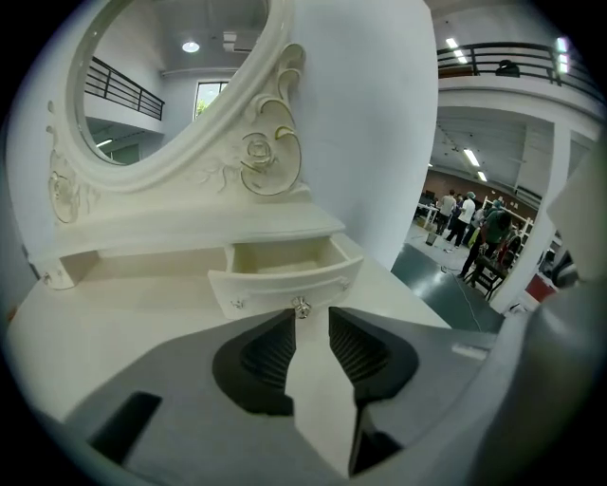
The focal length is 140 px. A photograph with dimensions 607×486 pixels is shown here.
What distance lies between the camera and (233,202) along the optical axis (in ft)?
0.84

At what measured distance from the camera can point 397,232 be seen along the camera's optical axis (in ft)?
1.94

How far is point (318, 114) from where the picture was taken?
26.4 centimetres

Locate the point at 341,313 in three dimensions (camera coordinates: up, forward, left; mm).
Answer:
(-45, 84, -23)

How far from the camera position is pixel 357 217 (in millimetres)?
454

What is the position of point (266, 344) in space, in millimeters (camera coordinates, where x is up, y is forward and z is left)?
(-55, 67, 21)

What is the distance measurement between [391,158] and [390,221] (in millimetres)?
245

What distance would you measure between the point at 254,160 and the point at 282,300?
0.23 meters

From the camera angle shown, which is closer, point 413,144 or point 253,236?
point 253,236

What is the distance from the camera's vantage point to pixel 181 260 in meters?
0.21

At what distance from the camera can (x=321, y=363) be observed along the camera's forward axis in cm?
12.9

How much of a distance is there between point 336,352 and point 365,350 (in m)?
0.04

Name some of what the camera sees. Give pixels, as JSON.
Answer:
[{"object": "oval mirror", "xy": [171, 85]}]

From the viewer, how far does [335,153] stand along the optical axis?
1.069 ft

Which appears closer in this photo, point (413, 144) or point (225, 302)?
point (225, 302)

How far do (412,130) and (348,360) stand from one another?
654 mm

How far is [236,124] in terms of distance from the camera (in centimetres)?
19.1

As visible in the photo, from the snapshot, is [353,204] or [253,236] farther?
[353,204]
